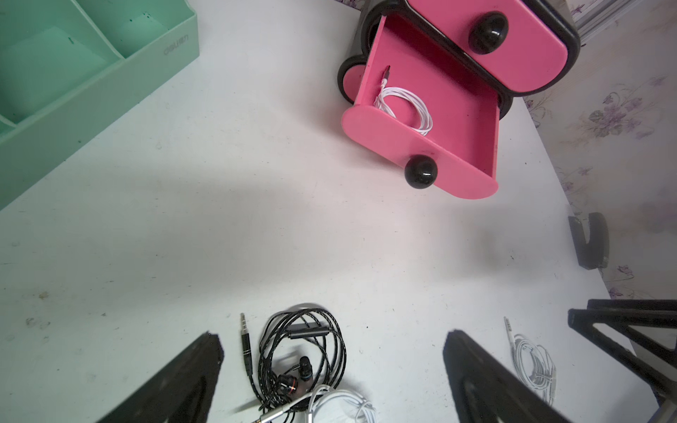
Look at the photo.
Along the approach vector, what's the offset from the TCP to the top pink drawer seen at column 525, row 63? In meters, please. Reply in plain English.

About 0.200 metres, forward only.

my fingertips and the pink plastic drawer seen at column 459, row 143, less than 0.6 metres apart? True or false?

true

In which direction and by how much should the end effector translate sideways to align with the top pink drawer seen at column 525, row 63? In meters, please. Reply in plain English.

Close to 0.184 metres to the right.

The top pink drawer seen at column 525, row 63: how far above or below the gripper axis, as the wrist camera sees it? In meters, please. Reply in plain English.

0.102 metres up in the wrist view.

